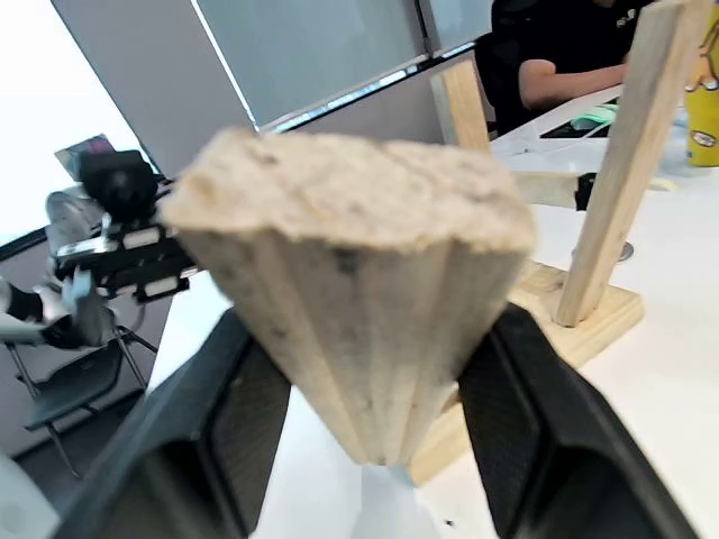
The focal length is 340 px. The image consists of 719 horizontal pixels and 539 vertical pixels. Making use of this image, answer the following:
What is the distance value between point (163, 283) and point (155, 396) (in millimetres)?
216

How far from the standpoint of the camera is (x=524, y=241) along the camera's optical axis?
54 millimetres

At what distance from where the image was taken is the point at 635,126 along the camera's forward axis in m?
0.18

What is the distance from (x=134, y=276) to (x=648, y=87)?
1.048 feet

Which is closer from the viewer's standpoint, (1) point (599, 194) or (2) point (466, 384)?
(2) point (466, 384)

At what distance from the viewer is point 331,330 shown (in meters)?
0.06

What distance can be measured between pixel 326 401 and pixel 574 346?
245 millimetres

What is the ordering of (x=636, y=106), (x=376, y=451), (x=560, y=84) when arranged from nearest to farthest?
(x=376, y=451) → (x=636, y=106) → (x=560, y=84)

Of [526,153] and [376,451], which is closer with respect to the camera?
[376,451]

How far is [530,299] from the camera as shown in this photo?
12.62 inches

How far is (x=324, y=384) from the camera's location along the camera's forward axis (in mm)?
80

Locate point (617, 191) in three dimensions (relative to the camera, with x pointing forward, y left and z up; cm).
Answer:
(20.0, -14.9, 5.6)

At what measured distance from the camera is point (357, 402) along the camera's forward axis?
87 mm

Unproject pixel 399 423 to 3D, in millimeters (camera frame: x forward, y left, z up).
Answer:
(101, -11, -41)

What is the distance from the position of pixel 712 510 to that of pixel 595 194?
0.614 ft

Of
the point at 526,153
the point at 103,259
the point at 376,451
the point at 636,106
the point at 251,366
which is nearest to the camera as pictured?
the point at 251,366

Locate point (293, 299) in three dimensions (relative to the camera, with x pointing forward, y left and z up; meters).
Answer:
(0.056, 0.011, -0.002)

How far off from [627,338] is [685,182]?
0.32 m

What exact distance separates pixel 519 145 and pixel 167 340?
84.5 cm

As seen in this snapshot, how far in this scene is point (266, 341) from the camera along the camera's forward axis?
6.5 cm

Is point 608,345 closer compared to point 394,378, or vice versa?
point 394,378

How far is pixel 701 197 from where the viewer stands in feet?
1.33

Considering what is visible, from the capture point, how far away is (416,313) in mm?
58
